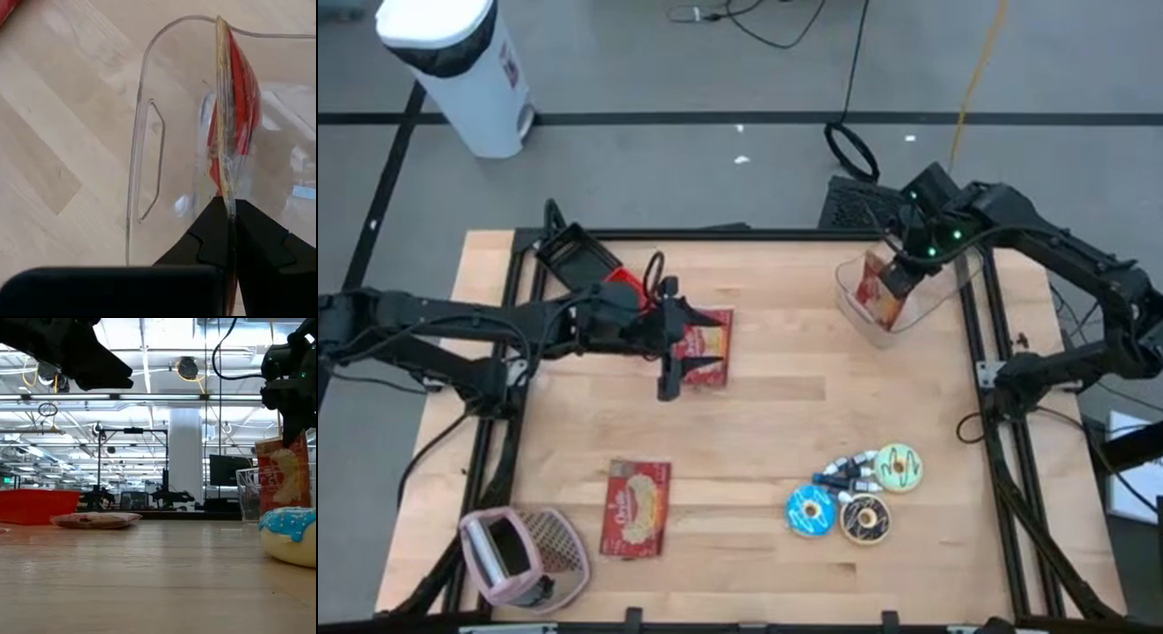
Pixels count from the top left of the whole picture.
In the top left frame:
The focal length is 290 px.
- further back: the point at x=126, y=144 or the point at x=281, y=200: the point at x=126, y=144
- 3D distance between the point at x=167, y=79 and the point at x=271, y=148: 12 centimetres
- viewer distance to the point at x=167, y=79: 27 centimetres
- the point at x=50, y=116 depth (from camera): 32 centimetres
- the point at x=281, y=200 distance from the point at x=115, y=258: 18 centimetres
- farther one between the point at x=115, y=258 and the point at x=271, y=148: the point at x=115, y=258
